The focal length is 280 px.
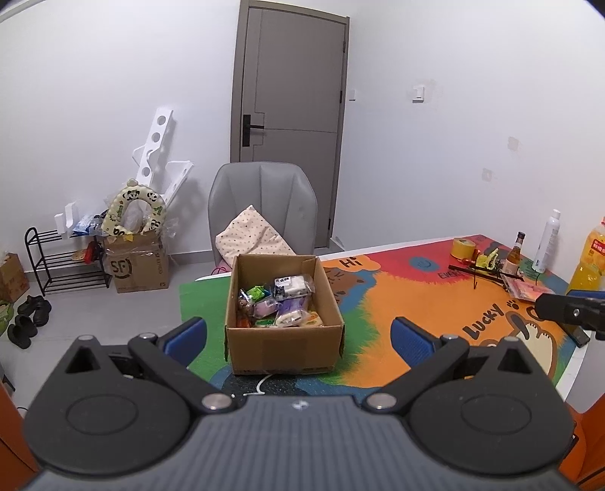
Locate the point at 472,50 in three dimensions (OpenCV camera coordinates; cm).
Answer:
(82.5, -96.0, 88.1)

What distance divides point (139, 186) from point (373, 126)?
1551mm

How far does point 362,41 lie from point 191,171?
1.597 meters

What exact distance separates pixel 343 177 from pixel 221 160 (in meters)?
0.972

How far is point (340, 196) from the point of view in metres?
2.288

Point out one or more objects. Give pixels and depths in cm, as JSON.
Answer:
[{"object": "open cardboard box", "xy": [284, 349], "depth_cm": 36.3}, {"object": "grey chair", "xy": [263, 204], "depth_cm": 124.4}, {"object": "colourful mat", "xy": [416, 302], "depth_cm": 58.0}, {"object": "dotted cushion", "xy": [253, 240], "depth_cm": 116.6}, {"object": "snacks", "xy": [280, 304], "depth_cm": 47.2}]

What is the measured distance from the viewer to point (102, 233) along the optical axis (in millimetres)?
1461

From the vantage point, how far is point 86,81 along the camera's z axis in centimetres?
121.8

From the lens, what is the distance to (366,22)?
1516mm

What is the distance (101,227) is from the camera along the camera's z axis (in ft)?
4.711

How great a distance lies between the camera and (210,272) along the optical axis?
2.012 metres

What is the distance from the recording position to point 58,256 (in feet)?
5.124

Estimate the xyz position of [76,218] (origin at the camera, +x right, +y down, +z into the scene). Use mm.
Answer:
(-1590, -247, 1540)

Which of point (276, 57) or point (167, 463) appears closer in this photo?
point (167, 463)

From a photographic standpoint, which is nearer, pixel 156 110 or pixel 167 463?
pixel 167 463

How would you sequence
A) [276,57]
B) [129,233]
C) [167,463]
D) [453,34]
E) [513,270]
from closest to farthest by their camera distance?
1. [167,463]
2. [513,270]
3. [453,34]
4. [129,233]
5. [276,57]

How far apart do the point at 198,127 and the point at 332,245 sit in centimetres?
148.6

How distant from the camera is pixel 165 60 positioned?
1408mm
